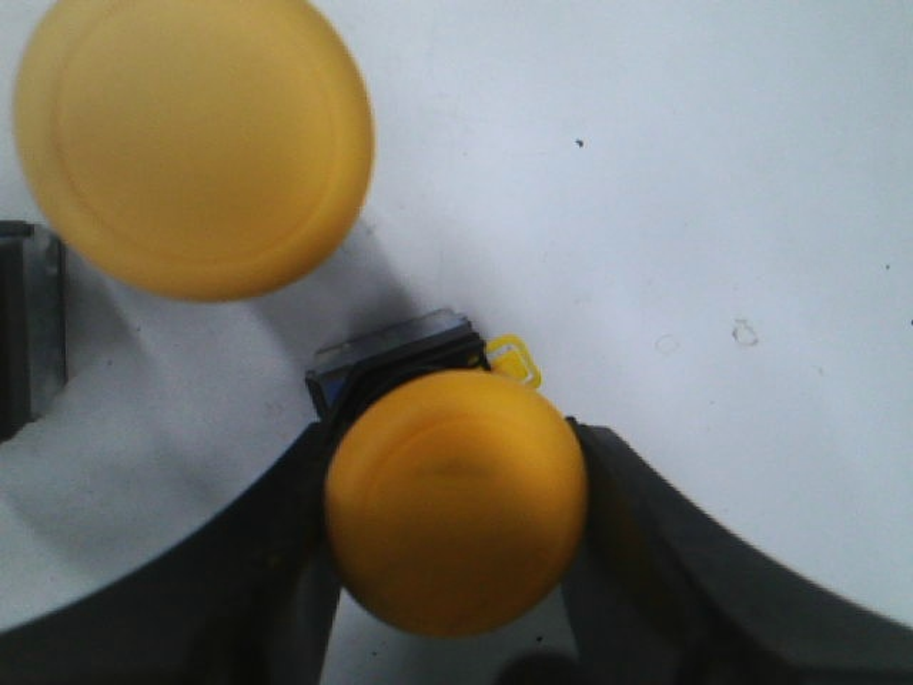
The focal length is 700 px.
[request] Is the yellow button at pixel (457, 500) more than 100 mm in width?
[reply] no
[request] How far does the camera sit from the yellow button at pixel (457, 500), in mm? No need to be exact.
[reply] 98 mm
